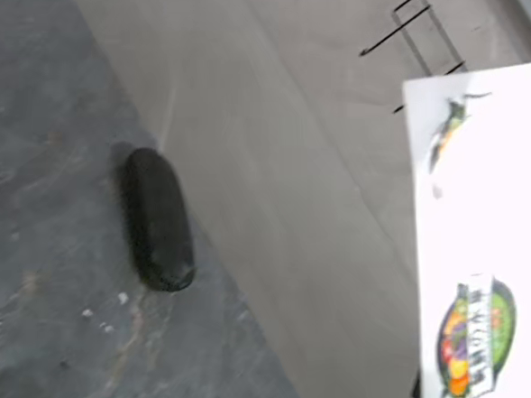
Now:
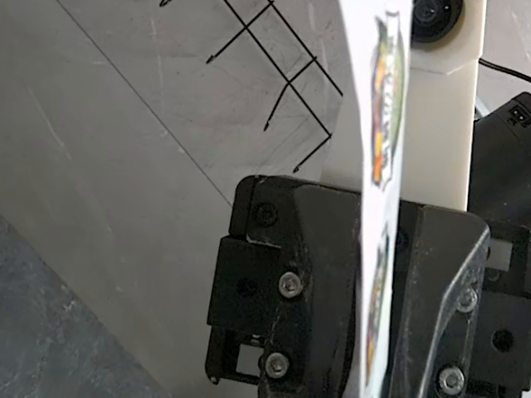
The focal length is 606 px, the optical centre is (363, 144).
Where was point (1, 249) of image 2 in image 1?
[198, 251]
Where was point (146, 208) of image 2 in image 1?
[318, 239]
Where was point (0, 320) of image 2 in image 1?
[189, 314]
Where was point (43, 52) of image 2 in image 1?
[254, 85]
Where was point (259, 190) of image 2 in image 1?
moved
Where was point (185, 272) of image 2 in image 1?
[343, 305]
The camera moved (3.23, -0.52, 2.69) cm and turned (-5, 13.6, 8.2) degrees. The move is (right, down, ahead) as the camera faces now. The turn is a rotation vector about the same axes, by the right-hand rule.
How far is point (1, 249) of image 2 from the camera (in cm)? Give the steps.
In image 1: (198, 251)
Lens distortion: small, but non-square pixels can throw off triangulation
Estimated depth ≈ 63.2 cm
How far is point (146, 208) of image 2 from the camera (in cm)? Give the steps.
In image 1: (318, 239)
Lens distortion: small, but non-square pixels can throw off triangulation
Estimated depth ≈ 73.9 cm
